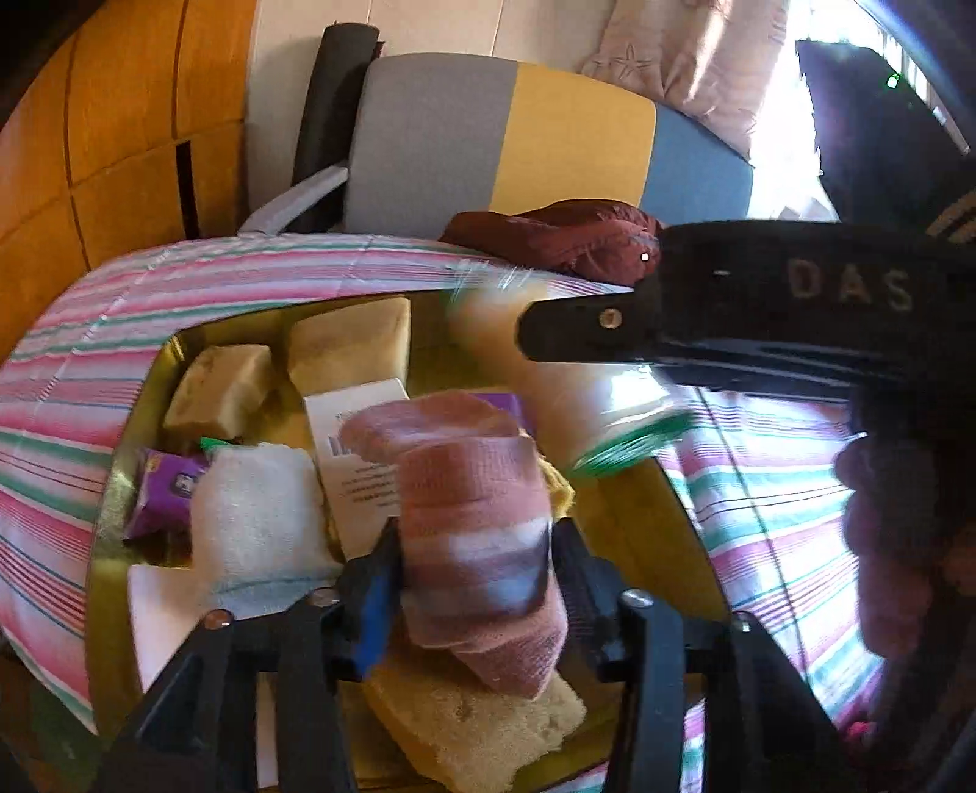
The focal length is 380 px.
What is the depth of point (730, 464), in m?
0.256
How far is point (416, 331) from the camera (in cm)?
26.8
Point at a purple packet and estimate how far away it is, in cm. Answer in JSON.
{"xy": [171, 477], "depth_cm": 14.1}
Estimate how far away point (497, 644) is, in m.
0.090
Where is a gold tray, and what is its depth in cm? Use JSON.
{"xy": [632, 518], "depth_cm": 18.8}
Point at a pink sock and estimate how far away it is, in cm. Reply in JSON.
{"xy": [482, 596], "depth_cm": 9.0}
